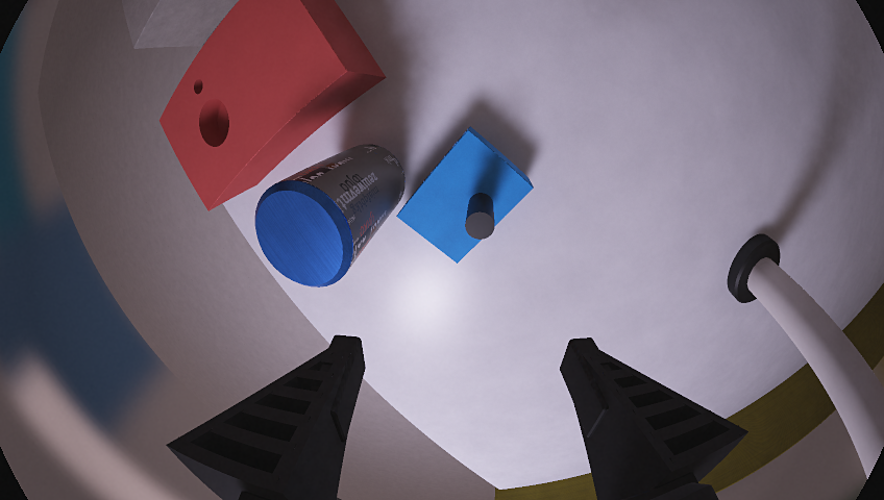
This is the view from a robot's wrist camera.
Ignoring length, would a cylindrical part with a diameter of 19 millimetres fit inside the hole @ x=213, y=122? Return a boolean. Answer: true
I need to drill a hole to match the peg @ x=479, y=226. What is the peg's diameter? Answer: 19 millimetres
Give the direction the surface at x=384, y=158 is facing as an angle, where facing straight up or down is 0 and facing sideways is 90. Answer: 90°
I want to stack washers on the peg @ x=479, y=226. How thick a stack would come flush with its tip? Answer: 40 millimetres
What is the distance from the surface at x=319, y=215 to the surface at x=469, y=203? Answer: 107 millimetres
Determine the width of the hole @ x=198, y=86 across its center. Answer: 13 millimetres
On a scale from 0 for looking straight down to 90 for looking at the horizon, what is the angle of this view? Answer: 29°
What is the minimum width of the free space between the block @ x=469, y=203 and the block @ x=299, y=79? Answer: 79 millimetres
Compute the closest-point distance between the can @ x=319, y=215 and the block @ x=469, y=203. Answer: 5 millimetres
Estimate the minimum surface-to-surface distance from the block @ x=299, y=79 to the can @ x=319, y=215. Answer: 34 millimetres
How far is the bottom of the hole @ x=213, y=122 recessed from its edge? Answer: 22 millimetres
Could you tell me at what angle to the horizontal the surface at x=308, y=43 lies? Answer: 0°
